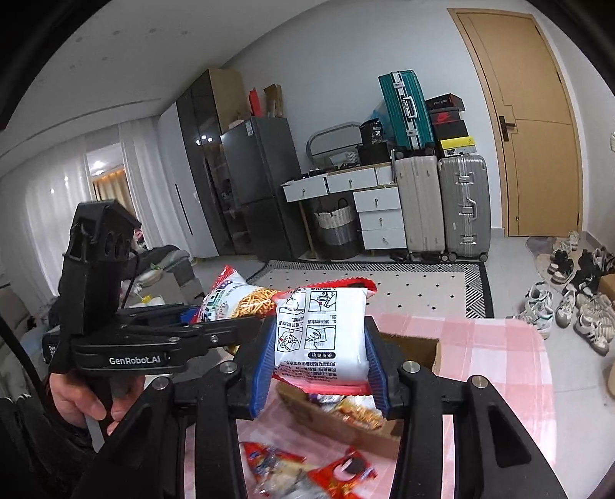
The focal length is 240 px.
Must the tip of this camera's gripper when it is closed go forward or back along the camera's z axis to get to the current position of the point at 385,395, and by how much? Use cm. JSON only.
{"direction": "back", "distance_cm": 6.1}

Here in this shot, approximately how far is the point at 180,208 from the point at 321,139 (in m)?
2.672

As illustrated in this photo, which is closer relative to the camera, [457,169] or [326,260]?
[457,169]

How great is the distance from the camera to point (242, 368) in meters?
0.079

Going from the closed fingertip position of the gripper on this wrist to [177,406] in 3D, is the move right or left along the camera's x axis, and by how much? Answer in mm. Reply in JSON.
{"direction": "left", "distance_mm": 50}

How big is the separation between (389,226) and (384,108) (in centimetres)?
128.5

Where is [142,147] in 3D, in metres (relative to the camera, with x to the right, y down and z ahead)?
(-3.055, -2.045, 2.842)

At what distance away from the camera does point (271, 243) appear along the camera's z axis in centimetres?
303.5

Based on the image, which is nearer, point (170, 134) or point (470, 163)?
point (470, 163)

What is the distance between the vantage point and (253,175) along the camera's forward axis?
2652 mm

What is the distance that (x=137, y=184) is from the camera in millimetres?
2950

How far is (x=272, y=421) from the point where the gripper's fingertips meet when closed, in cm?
36.9

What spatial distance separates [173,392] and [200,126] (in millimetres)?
3639

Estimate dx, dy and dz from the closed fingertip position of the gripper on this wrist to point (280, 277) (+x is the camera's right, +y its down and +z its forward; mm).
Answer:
(-427, 107, 2505)

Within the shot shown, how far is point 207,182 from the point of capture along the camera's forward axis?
3091mm

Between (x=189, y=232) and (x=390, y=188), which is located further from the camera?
(x=189, y=232)

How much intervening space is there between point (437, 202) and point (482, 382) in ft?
6.926

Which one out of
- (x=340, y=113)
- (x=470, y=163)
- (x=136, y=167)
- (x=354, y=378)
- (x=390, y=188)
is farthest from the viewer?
(x=136, y=167)

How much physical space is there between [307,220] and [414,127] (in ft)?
5.594

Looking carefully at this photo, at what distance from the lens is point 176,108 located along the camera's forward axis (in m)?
2.644

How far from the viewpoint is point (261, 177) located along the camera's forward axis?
2609 mm

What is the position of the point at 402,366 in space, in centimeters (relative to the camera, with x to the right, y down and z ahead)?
(3.1, 3.7, 7.7)

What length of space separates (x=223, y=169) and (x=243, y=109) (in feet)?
2.990

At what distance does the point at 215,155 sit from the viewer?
2820mm

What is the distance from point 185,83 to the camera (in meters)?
2.345

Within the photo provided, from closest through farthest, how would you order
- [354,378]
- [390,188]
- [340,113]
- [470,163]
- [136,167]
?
[354,378], [470,163], [390,188], [340,113], [136,167]

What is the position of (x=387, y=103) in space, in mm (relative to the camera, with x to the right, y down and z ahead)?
(625, -1466, 1704)
